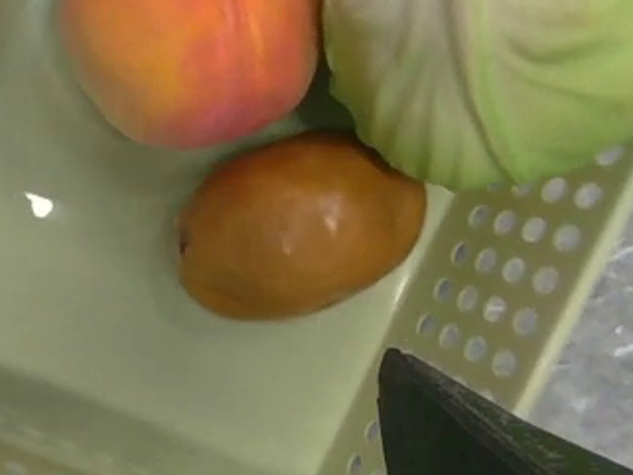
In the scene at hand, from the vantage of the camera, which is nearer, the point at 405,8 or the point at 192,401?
the point at 405,8

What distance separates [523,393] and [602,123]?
95 mm

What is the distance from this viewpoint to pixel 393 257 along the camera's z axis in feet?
0.93

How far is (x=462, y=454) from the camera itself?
0.11 meters

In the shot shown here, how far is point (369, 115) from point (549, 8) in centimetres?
5.6

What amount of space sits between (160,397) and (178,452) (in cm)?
2.4

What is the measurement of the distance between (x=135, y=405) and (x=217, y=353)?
3.7 centimetres

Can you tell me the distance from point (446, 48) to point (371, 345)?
0.528 ft

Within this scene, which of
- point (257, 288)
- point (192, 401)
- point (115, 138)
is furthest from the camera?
point (192, 401)

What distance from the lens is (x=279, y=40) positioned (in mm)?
237

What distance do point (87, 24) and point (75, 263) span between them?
0.319ft

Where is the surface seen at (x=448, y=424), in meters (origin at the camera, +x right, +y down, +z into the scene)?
(0.017, 0.025, 0.115)

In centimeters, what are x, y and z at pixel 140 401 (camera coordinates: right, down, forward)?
(-6.6, 6.2, 31.3)

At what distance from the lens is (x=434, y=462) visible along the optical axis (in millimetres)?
120

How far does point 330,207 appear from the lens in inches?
10.30

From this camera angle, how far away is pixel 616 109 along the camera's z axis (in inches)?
8.53

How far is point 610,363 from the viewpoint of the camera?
0.40 metres

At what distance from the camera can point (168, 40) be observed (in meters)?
0.23

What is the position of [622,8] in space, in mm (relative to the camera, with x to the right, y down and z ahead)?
(65, -50, 201)

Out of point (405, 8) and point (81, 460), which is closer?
point (405, 8)

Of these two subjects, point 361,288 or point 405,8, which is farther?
point 361,288

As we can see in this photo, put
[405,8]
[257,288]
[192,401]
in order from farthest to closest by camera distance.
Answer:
[192,401], [257,288], [405,8]

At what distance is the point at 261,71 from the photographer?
0.24 metres
